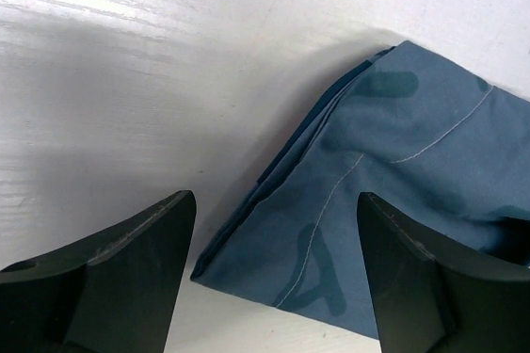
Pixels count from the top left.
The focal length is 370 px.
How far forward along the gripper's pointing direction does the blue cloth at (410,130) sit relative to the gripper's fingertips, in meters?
0.029
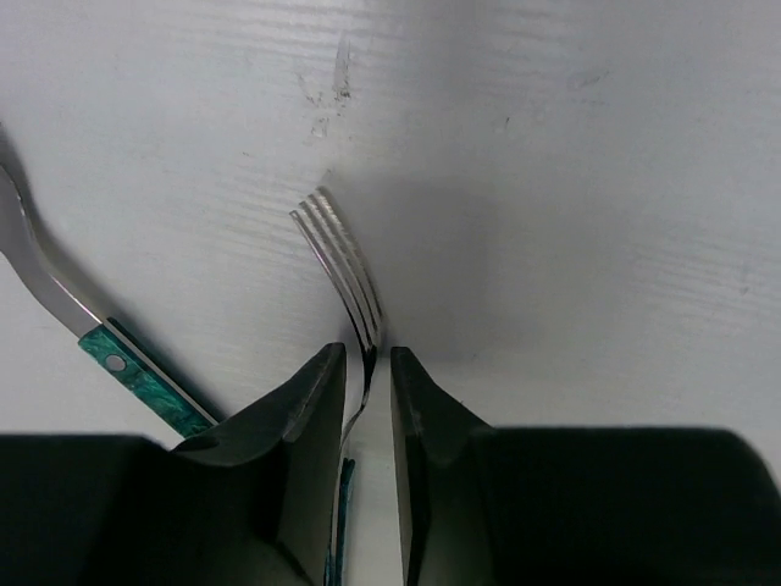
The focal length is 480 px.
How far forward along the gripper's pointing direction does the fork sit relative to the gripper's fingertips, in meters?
0.022
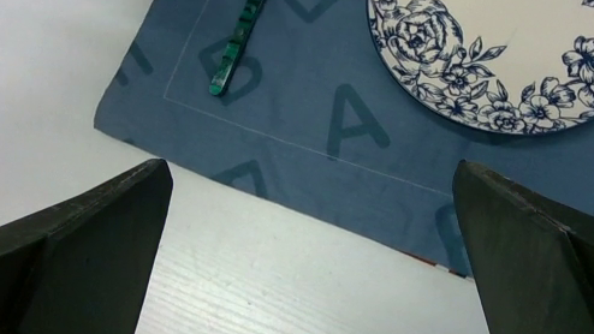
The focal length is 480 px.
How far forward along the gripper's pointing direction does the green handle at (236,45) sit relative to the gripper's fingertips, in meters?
0.214
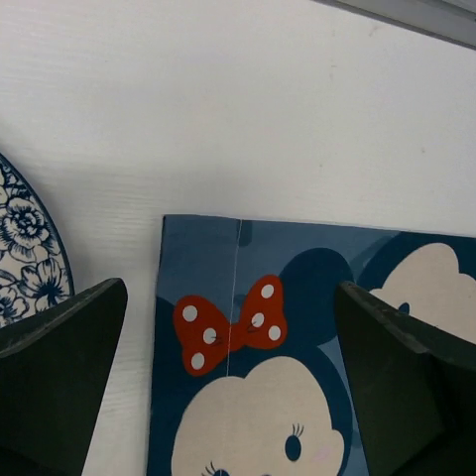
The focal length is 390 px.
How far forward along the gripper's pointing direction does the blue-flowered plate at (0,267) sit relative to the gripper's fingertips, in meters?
0.030
